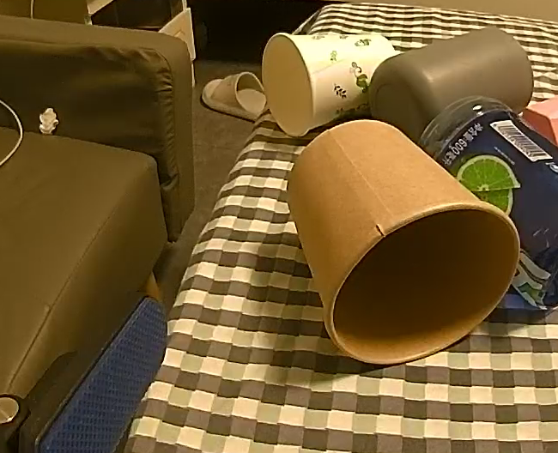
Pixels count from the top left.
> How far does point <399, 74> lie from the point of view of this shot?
304 mm
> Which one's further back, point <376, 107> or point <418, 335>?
point <376, 107>
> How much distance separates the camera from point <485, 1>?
1125 mm
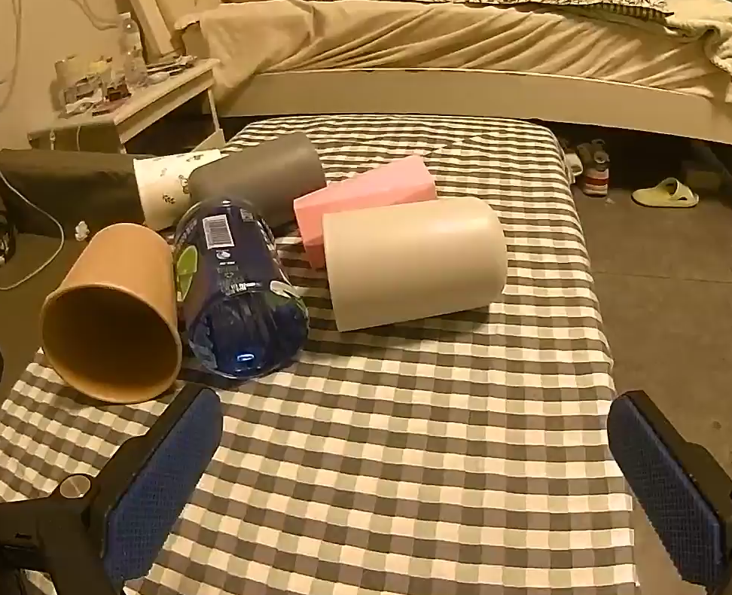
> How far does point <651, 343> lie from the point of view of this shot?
852 mm
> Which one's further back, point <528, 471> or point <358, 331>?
point <358, 331>
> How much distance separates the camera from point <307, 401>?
249 mm
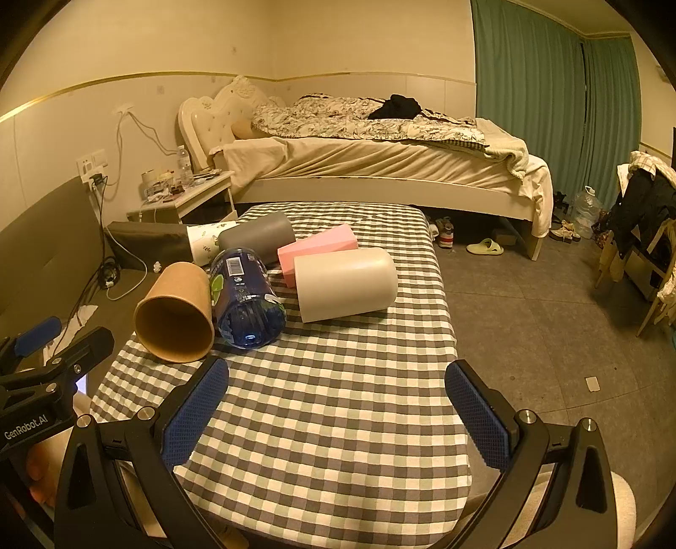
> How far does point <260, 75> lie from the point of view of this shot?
1794 mm
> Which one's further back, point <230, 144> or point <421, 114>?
point <421, 114>
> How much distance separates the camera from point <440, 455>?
156 mm
